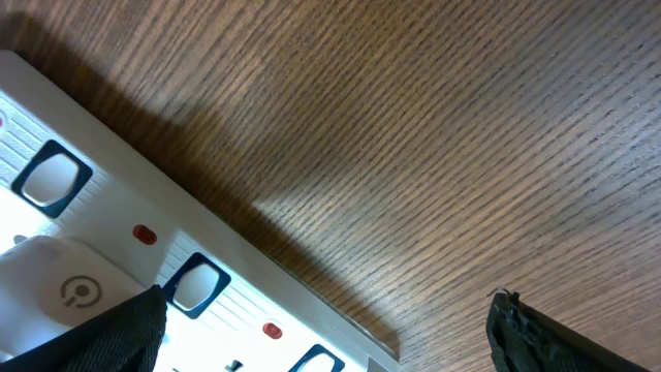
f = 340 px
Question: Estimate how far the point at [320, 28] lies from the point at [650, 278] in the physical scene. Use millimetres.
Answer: Approximately 138 millimetres.

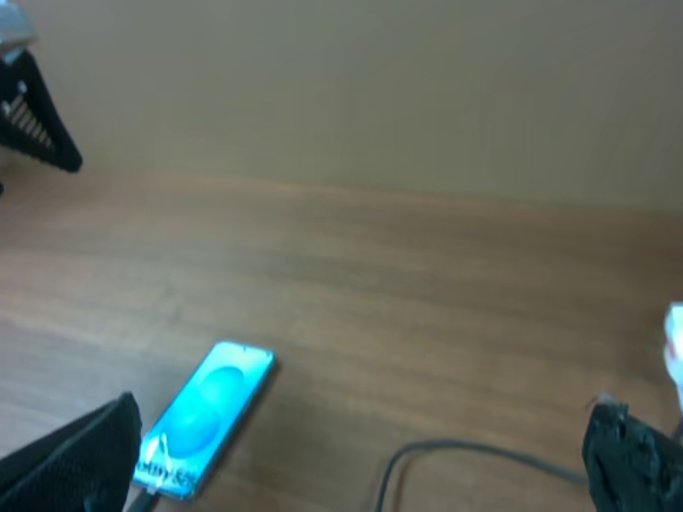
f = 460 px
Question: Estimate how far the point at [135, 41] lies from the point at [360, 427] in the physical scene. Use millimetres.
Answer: Approximately 665 millimetres.

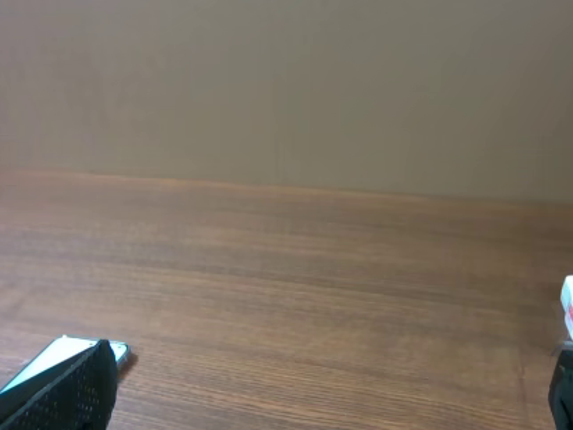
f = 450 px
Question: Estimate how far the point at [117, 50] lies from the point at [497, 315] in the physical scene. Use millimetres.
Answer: Approximately 592 millimetres.

